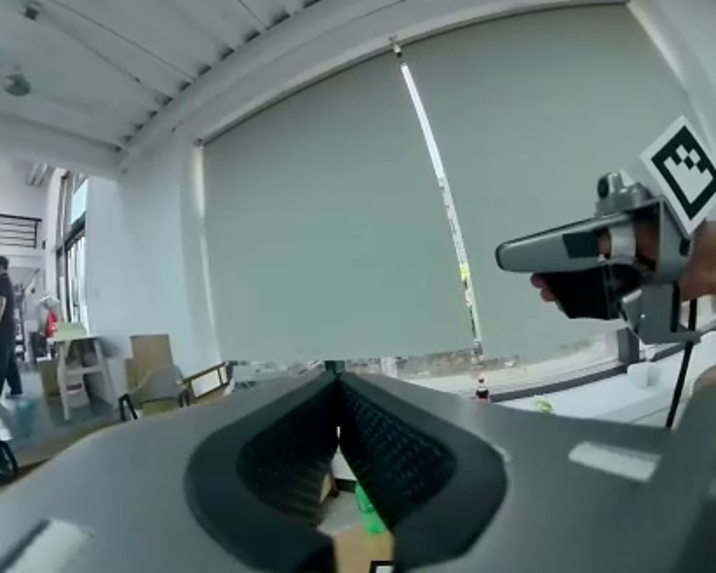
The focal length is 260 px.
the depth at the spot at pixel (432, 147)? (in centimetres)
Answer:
I'd estimate 126.4 cm.
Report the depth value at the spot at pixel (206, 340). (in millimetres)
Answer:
Around 1799 mm.
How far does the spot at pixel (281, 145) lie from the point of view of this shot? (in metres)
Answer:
About 1.568 m from the camera.
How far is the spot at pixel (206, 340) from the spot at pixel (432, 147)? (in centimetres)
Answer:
approx 200.5 cm
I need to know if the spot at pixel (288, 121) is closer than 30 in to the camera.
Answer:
no
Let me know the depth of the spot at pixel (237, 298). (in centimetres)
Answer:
Its depth is about 177.3 cm.
